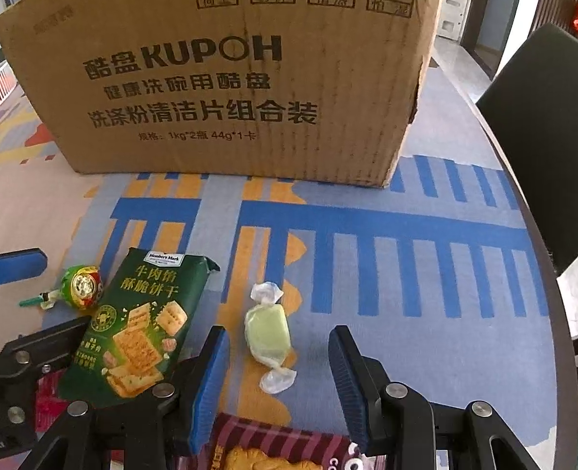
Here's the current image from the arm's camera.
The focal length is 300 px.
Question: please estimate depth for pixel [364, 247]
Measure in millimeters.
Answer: ~155 millimeters

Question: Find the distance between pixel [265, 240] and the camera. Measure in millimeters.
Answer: ~158 millimeters

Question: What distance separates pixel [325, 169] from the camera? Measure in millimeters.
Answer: ~167 millimeters

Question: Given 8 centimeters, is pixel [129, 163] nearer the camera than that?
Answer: No

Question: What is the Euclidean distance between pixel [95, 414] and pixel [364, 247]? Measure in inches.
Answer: ~5.5 inches

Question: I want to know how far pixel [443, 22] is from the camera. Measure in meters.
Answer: ~2.292 meters

